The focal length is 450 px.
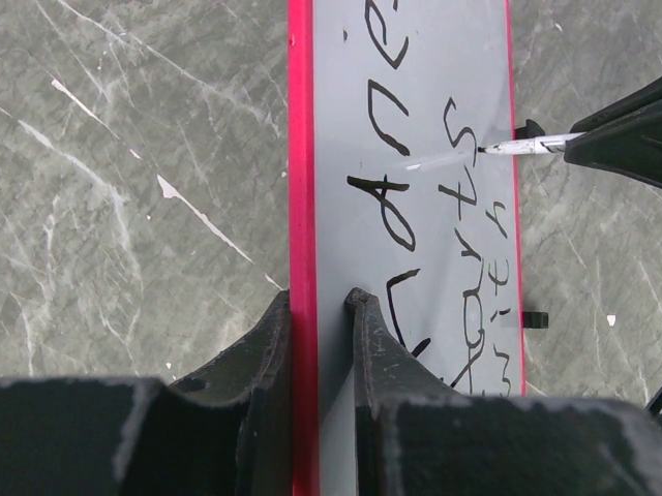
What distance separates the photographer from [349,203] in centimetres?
14.3

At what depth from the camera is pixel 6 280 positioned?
34.4 cm

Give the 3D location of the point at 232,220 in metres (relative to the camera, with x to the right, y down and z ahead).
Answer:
(-0.078, -0.022, 0.359)

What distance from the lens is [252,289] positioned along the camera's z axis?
356mm

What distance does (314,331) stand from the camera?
10.8 cm

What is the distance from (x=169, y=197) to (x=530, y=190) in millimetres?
300

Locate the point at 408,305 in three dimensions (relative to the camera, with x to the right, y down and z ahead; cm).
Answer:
(3.1, 2.3, 17.5)

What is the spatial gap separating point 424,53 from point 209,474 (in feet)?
0.670

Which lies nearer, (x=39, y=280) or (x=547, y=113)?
(x=39, y=280)

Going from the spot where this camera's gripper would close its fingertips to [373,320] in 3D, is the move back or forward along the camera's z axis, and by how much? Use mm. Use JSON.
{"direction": "back", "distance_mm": 33}

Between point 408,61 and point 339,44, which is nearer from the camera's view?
point 339,44

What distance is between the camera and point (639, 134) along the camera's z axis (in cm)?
21.5

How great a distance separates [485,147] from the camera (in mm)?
286

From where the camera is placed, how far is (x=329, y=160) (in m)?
0.135

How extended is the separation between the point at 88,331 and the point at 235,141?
7.29 inches

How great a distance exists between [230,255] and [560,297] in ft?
0.911

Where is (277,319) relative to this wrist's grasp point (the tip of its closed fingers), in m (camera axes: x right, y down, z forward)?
(-0.014, 0.000, -0.036)

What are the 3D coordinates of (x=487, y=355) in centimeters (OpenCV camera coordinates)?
(9.6, 6.6, 26.8)

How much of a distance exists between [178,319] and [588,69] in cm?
41.2

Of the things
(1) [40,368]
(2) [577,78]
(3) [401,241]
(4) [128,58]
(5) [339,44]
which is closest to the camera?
(5) [339,44]

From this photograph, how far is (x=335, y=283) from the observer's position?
0.133m

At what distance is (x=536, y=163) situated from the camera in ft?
1.245

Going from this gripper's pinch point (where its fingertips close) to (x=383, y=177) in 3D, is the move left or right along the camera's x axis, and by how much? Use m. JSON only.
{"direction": "right", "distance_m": 0.019}

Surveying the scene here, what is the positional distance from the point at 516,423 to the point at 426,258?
16.4 centimetres

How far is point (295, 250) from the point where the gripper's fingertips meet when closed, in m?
0.033

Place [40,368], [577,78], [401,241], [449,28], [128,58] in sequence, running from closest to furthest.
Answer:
[401,241] → [449,28] → [40,368] → [128,58] → [577,78]
